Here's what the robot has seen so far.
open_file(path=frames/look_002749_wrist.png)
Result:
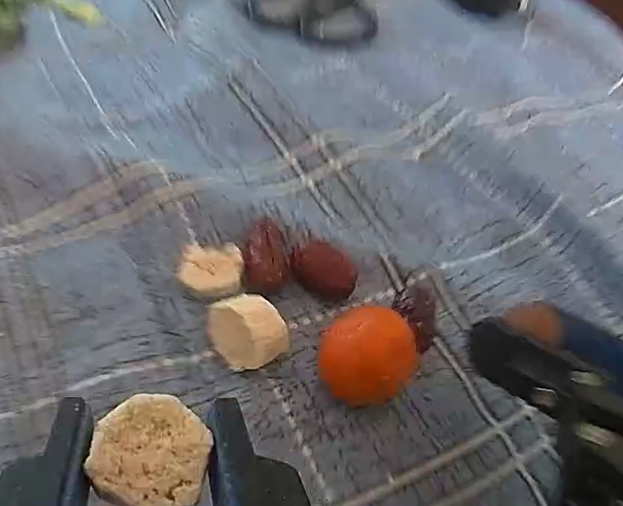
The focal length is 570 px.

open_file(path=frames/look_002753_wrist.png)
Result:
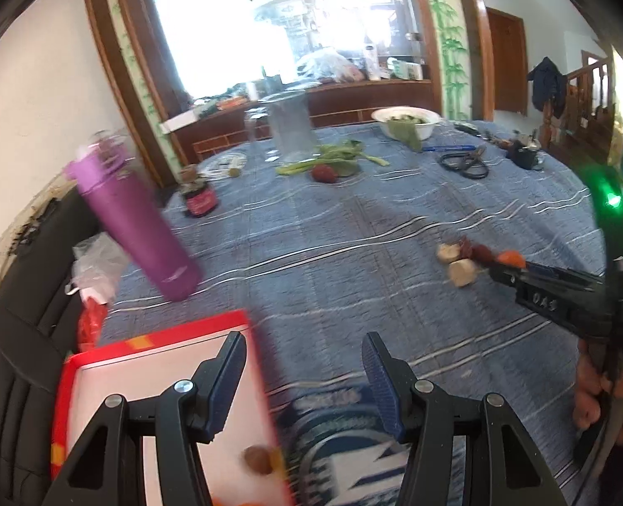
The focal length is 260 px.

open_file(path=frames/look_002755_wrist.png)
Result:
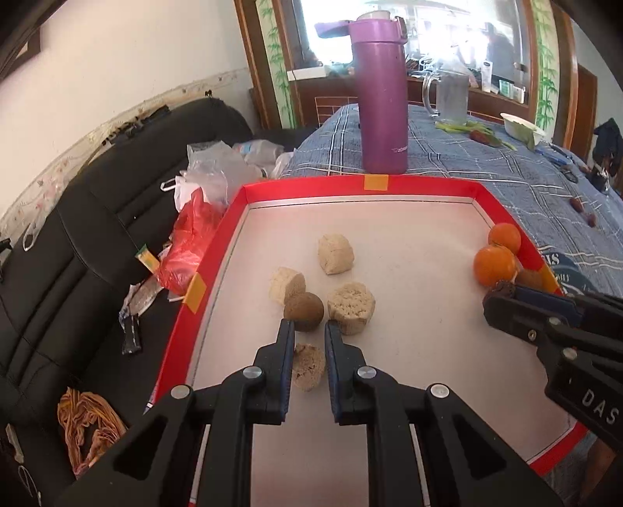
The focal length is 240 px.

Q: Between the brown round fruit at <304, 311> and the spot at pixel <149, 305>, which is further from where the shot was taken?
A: The spot at pixel <149, 305>
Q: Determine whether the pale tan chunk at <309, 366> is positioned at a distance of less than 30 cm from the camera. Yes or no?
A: Yes
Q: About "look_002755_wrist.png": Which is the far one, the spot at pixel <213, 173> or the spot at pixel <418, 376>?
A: The spot at pixel <213, 173>
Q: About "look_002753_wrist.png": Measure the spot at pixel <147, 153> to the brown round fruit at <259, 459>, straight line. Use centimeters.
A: 153.4 cm
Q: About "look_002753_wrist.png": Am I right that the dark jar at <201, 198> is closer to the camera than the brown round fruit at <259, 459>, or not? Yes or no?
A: No
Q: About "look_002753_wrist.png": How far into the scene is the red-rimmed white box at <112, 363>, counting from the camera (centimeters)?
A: 21.0 cm
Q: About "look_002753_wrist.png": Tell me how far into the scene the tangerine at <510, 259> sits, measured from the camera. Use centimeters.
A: 18.4 cm
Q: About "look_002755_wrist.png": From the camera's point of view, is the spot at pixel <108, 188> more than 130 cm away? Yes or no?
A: No
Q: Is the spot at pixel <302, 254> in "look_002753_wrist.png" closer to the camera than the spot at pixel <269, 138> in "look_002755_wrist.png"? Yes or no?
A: Yes
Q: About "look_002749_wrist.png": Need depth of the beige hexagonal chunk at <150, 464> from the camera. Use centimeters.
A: 9.7 cm
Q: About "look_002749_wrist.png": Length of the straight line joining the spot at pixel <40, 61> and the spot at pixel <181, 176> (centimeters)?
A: 15.3 cm
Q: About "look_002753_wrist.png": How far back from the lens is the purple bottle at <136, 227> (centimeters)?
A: 21.5 cm
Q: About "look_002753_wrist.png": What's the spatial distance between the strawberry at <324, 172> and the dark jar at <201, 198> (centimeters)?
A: 21.2 cm
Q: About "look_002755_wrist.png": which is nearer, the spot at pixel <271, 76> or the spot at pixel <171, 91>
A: The spot at pixel <171, 91>
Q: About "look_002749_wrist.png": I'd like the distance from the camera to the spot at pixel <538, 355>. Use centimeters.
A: 15.7 cm
